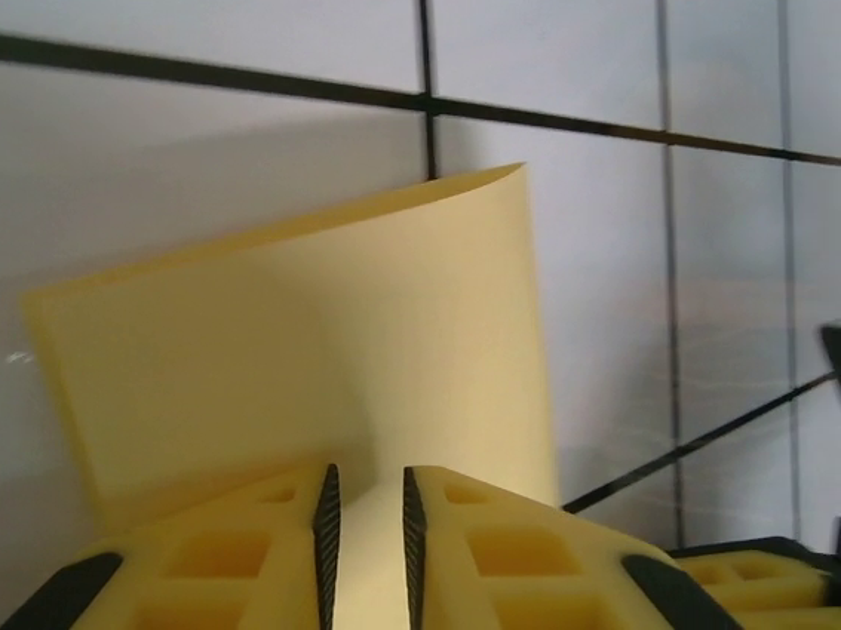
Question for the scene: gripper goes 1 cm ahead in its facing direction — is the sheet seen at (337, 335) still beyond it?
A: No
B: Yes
B: Yes
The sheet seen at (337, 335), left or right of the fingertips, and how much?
left: 0.6 cm
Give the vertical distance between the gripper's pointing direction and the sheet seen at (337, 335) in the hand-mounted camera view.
up: 1.7 cm
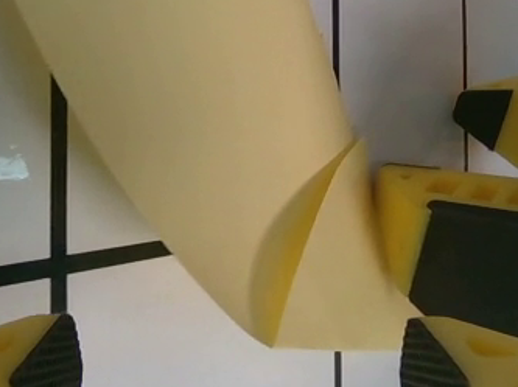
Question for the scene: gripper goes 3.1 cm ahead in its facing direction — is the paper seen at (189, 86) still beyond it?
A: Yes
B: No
A: Yes
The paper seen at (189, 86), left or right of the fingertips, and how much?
left: 1.2 cm
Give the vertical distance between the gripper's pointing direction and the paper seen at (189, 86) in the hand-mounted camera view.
up: 1.4 cm
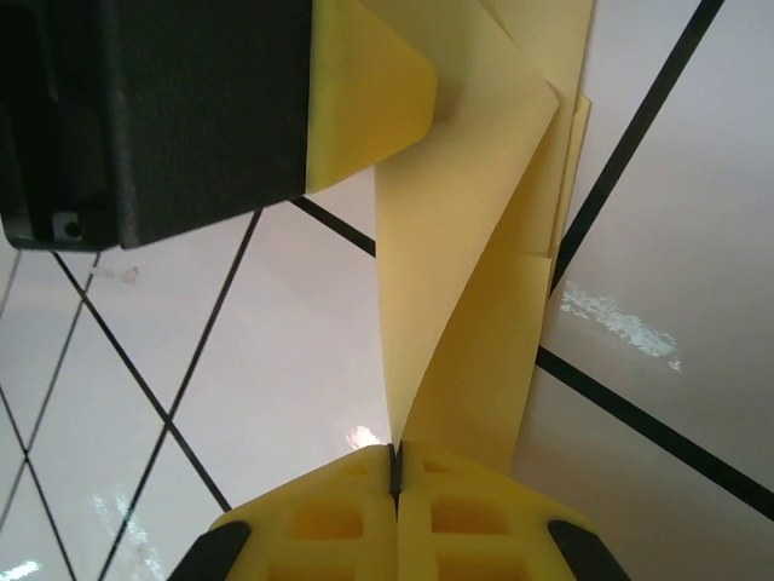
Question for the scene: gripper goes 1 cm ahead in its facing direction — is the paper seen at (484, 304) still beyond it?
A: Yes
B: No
A: Yes
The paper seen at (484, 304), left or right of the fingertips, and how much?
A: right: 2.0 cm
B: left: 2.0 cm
A: right: 2.0 cm
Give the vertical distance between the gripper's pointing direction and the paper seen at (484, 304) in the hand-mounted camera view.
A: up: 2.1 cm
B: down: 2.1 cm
A: up: 2.1 cm
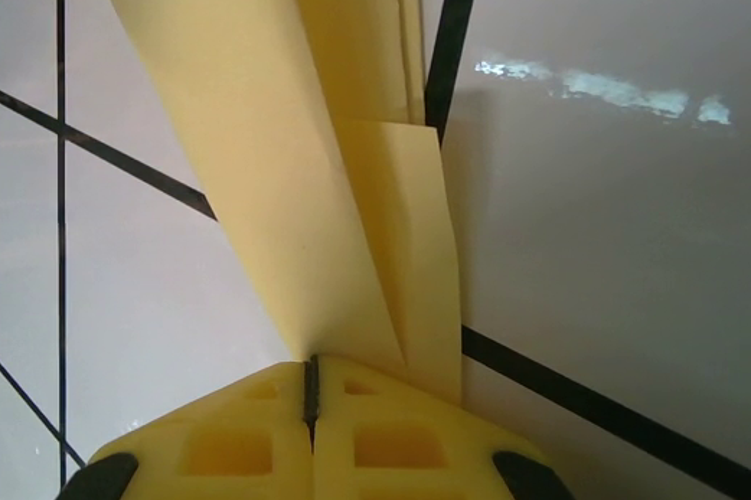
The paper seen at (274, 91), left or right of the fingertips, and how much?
left: 0.6 cm
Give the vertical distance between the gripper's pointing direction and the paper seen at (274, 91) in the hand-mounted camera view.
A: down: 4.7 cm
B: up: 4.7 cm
B: up: 4.7 cm
